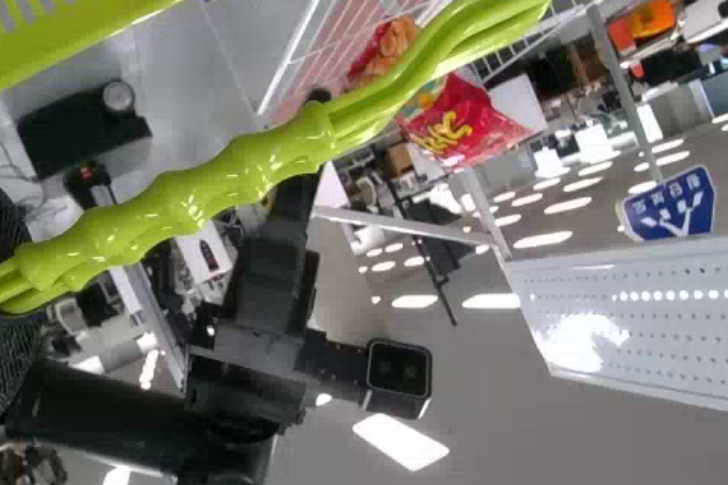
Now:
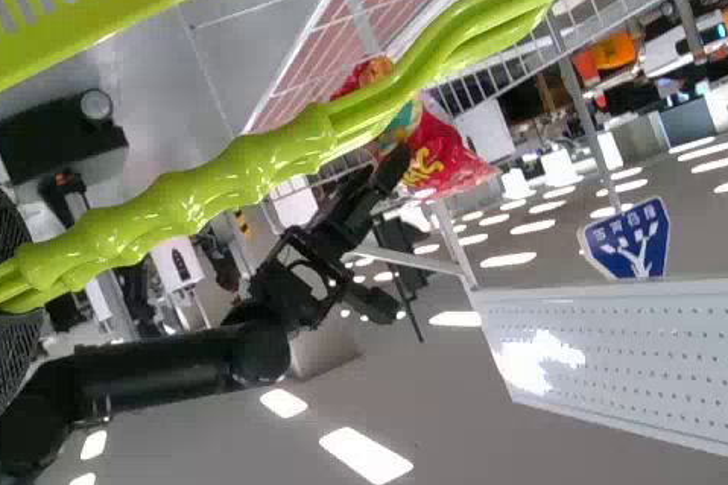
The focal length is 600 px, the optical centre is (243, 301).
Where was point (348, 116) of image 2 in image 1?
moved
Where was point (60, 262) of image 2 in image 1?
moved
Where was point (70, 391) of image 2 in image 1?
moved
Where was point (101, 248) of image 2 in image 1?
moved
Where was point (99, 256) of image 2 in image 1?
moved
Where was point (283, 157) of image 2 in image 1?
moved
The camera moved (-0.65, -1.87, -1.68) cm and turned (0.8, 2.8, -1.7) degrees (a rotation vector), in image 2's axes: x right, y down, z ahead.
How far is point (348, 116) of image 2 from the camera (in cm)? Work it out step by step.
In image 1: it moved, so can't triangulate
Estimated depth ≈ 16.6 cm
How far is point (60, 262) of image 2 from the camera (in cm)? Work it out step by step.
In image 1: it moved, so can't triangulate
Estimated depth ≈ 16.6 cm
